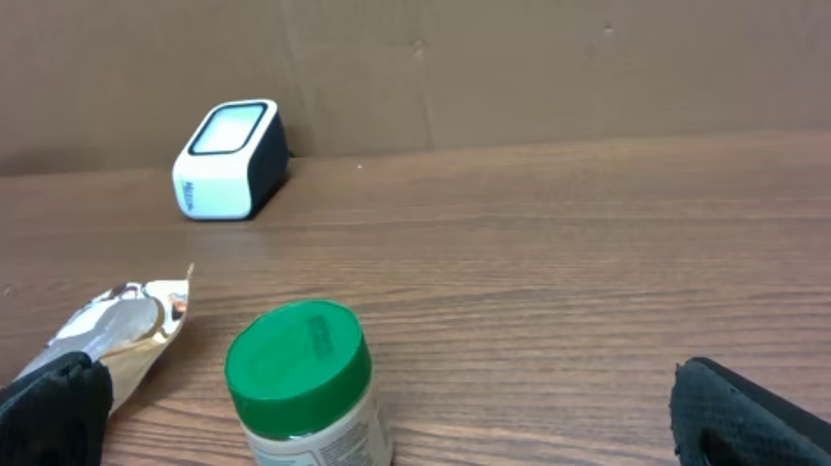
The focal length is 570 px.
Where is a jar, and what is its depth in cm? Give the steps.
Position in the image: (298, 360)
Edges: (242, 421), (374, 387)
Span in pixels = √((374 - 242)² + (421 - 387)²) = 136 px
Real span ≈ 6.0 cm
Distance from the camera = focal length × real span / span in pixels = 570 × 6.0 / 136 = 25.1 cm
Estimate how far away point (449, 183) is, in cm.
57.6
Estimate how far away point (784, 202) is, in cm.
44.5
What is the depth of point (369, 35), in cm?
62.3
